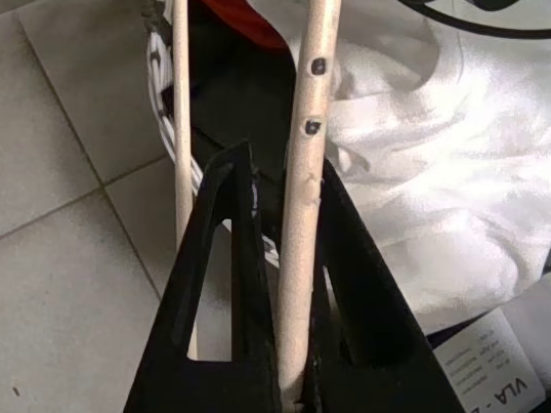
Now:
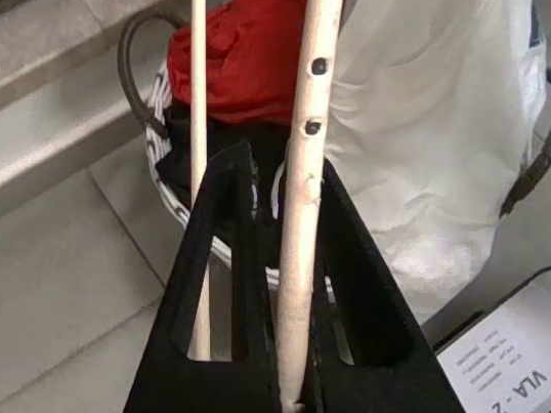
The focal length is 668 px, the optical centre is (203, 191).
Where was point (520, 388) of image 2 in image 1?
[501, 395]
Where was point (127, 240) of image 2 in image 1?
[59, 115]
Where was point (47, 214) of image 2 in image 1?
out of view
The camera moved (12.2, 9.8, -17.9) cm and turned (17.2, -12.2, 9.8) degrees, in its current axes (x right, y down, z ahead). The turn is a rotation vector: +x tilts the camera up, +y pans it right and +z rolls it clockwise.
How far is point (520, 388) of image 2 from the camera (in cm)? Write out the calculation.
Match in image 1: (501, 395)
Lens distortion: small
Corrected for the turn = (501, 395) rotated by (-17.2, 12.2, -9.8) degrees = (823, 608)
Disparity in x = 823 - 520 = 303 px
Pixels from centre = 823 - 203 = 620 px
Depth = (focal length * move right - pixels from centre * move ahead) / disparity = (668 * 12.2 - 620 * (-17.9)) / 303 = (8149.6 - (-11098)) / 303 = 19247.6 / 303 = 63.5 cm
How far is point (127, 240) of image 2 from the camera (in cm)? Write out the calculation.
Match in image 1: (59, 115)
Lens distortion: small
Corrected for the turn = (59, 115) rotated by (-17.2, 12.2, -9.8) degrees = (209, 330)
Disparity in y = 330 - 240 = 90 px
Pixels from centre = 330 - 191 = 139 px
Depth = (focal length * move down - pixels from centre * move ahead) / disparity = (668 * 9.8 - 139 * (-17.9)) / 90 = (6546.4 - (-2488.1)) / 90 = 9034.5 / 90 = 100.4 cm
